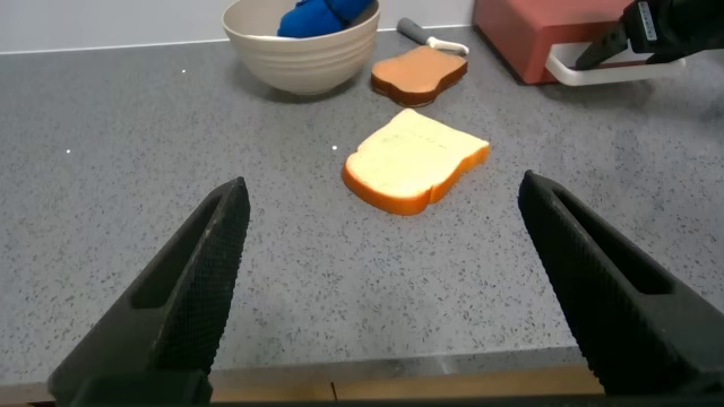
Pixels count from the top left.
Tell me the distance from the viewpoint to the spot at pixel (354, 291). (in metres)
0.286 m
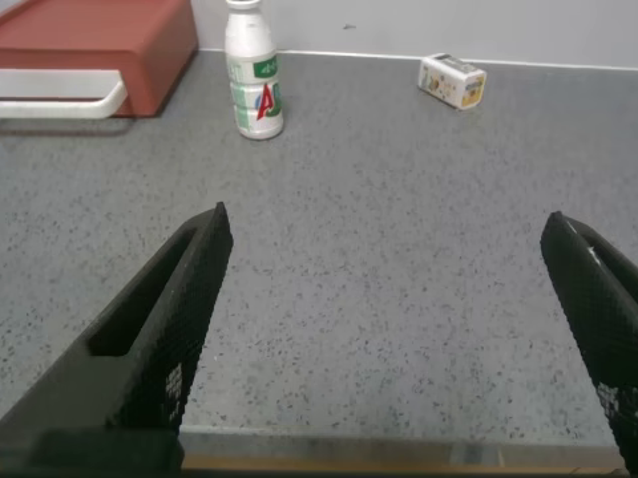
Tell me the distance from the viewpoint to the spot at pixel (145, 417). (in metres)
0.077 m
